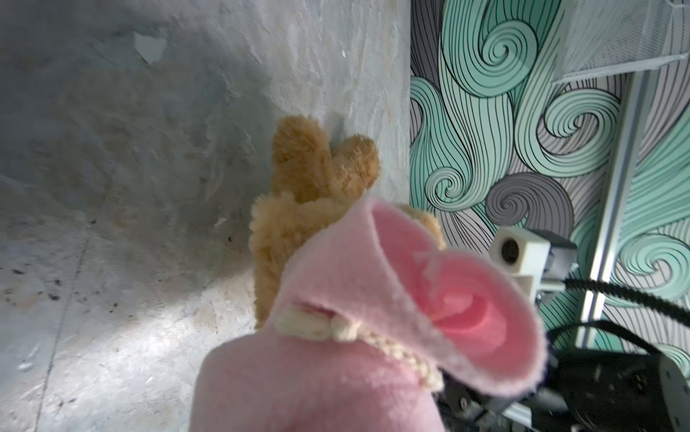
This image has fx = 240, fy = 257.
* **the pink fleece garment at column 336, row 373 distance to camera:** 6.6 centimeters.
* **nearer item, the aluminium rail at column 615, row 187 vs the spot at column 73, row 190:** The spot at column 73, row 190.
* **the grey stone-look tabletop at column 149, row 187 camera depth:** 15.4 centimeters.
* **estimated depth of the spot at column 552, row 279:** 18.8 centimeters.
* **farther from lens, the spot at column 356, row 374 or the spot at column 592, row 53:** The spot at column 592, row 53.
